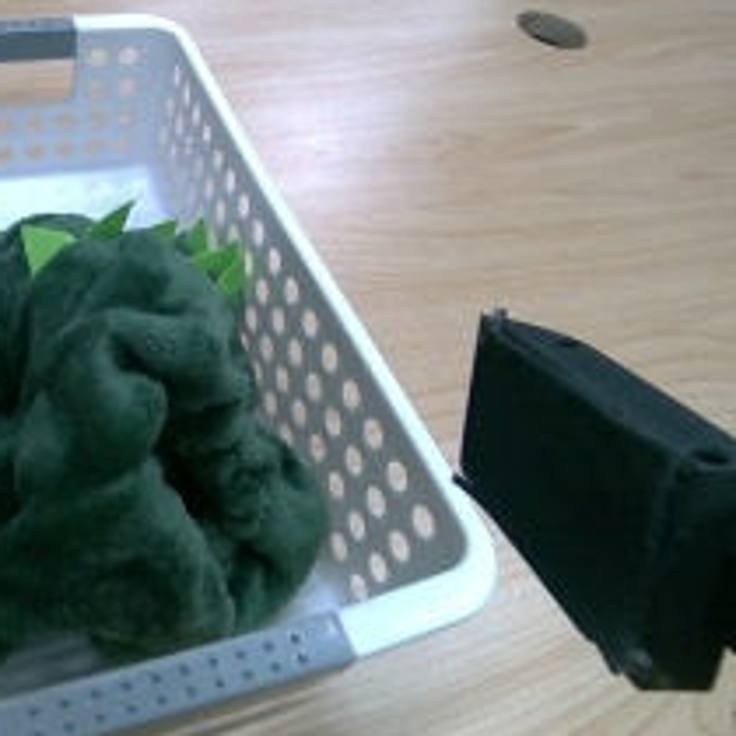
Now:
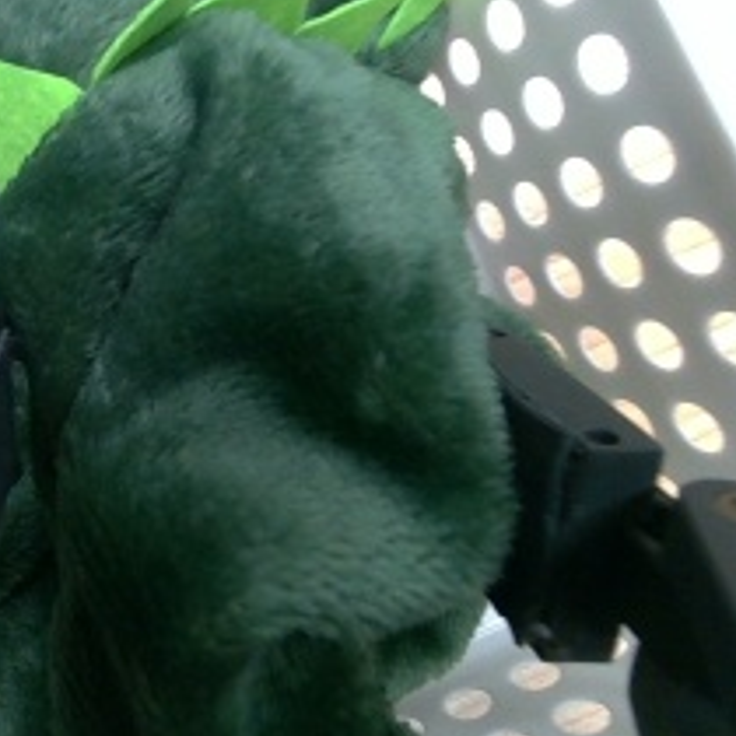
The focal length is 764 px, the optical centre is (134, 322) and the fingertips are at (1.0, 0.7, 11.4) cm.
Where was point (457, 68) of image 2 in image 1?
[249, 321]
